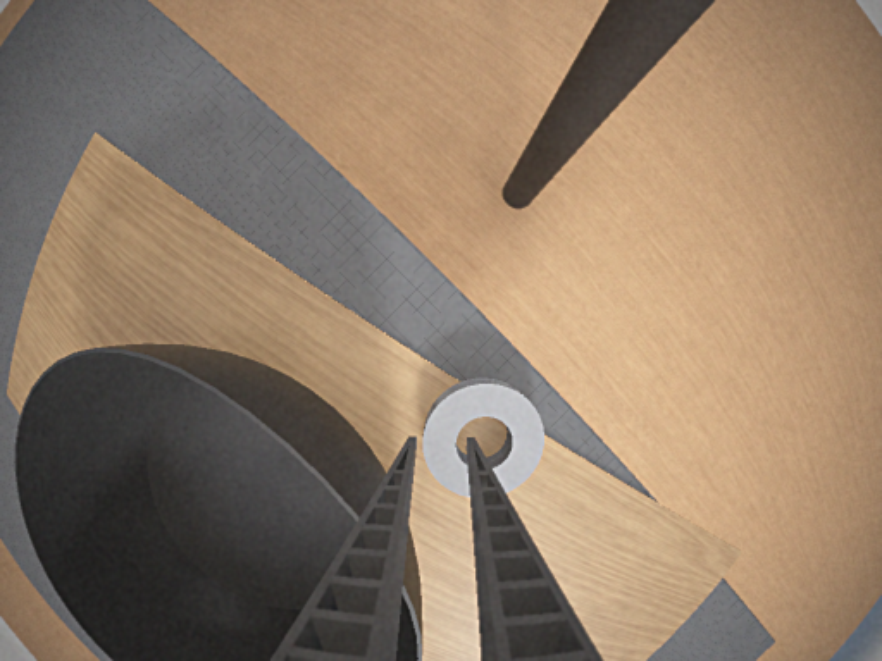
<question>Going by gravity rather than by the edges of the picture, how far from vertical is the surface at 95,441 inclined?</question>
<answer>14°</answer>
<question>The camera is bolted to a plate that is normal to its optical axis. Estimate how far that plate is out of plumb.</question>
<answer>87°</answer>
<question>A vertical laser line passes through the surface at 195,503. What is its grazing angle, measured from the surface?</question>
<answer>90°</answer>
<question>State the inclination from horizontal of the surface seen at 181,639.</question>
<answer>81°</answer>
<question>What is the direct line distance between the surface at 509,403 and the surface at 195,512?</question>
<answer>0.24 metres</answer>
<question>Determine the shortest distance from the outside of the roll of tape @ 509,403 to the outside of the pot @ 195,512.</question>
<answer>0.02 metres</answer>
